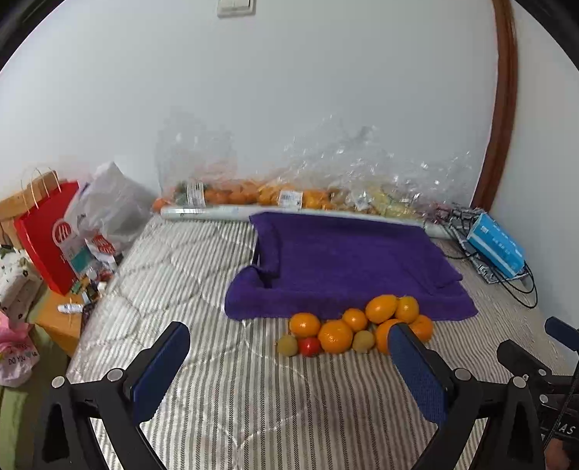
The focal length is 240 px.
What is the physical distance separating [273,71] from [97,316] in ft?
1.953

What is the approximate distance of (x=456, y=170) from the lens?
0.517 meters

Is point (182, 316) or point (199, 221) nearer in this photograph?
point (182, 316)

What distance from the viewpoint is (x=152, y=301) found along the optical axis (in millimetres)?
298

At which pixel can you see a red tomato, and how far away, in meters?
(309, 346), 0.242 meters

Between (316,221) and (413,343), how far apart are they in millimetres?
376

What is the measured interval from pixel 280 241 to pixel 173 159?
243mm

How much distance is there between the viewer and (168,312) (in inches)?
11.25

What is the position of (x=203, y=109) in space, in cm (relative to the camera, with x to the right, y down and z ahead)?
(-20.7, -31.1, 49.5)

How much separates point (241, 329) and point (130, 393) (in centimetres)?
23.5

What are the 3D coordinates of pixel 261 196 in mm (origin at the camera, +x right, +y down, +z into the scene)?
(-65, -90, 545)

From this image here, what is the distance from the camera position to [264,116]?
51.7 centimetres

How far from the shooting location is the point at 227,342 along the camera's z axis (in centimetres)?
25.9

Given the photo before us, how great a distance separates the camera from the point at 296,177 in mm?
540

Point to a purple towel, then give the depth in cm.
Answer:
(344, 262), 39.1 cm

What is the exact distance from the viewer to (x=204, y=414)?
0.178 metres

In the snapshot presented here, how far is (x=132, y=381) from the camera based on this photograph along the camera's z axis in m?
0.056

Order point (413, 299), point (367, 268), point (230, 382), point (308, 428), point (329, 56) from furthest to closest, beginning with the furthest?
point (329, 56) → point (367, 268) → point (413, 299) → point (230, 382) → point (308, 428)

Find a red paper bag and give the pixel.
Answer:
(48, 235)

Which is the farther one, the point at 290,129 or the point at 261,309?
the point at 290,129
